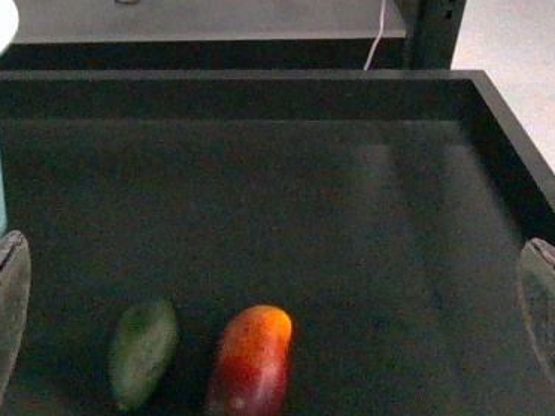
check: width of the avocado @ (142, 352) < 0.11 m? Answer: Yes
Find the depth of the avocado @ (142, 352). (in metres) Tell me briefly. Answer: About 0.492 m from the camera.
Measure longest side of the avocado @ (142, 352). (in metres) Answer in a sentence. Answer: I'd put the avocado @ (142, 352) at 0.095 m.
